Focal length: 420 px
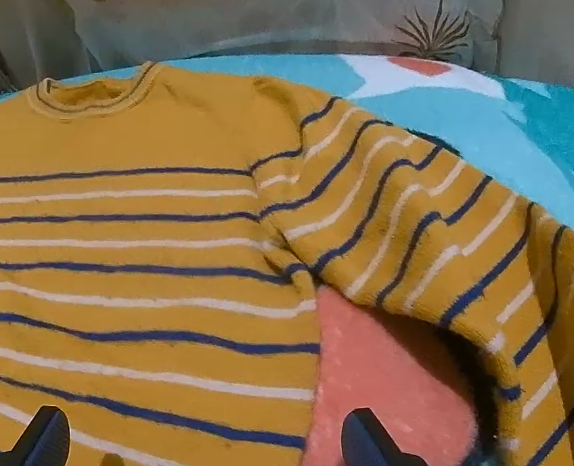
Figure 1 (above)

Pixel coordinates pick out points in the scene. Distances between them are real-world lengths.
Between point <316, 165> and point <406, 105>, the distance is 0.123 m.
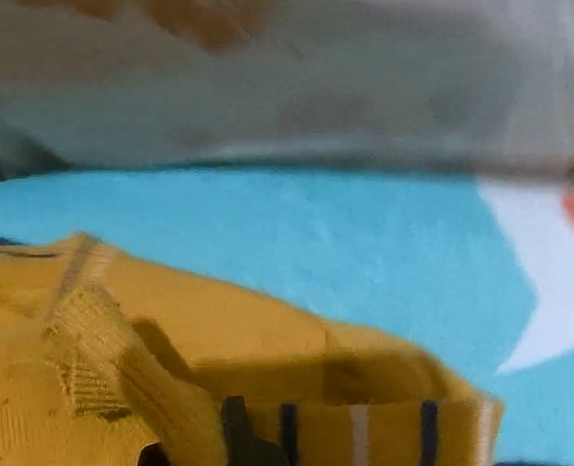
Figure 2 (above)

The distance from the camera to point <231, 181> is 0.196 m.
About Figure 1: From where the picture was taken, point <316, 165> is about 0.261 m away.
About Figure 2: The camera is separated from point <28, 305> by 0.158 m.
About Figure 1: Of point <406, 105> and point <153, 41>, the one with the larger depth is point <153, 41>.
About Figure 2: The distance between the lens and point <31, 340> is 0.146 m.
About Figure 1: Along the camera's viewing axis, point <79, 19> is 0.377 m out.
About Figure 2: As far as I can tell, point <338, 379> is 0.144 m from the camera.
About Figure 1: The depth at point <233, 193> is 0.255 m.
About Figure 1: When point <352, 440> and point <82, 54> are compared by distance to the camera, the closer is point <352, 440>.
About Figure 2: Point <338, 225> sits 0.181 m from the camera.
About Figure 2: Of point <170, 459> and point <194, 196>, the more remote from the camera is point <194, 196>.
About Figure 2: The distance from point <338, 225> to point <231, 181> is 0.054 m.
